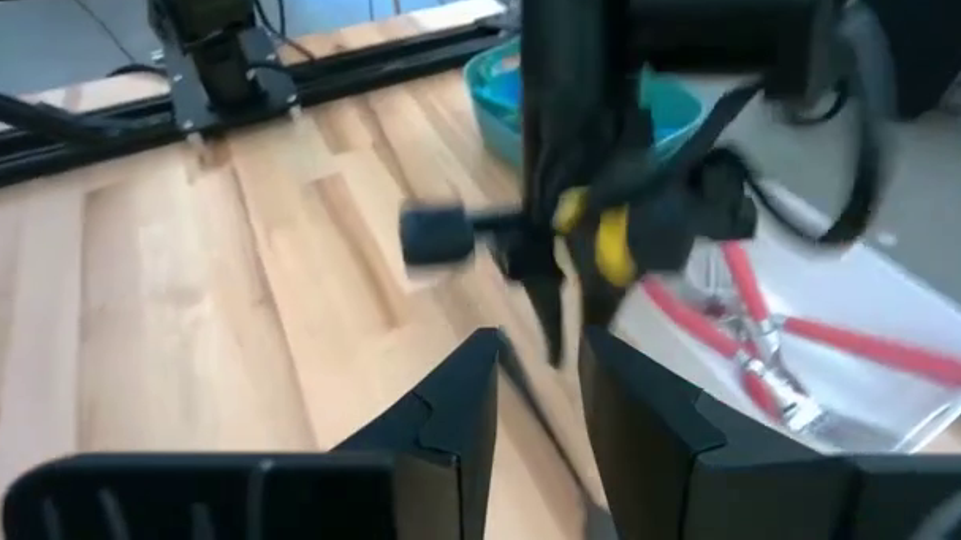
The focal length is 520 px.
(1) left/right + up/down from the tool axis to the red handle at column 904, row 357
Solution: Relative to where the gripper currently aims, the red handle at column 904, row 357 lies 231 millimetres right and 105 millimetres down.
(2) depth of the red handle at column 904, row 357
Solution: The red handle at column 904, row 357 appears at a camera distance of 300 millimetres.
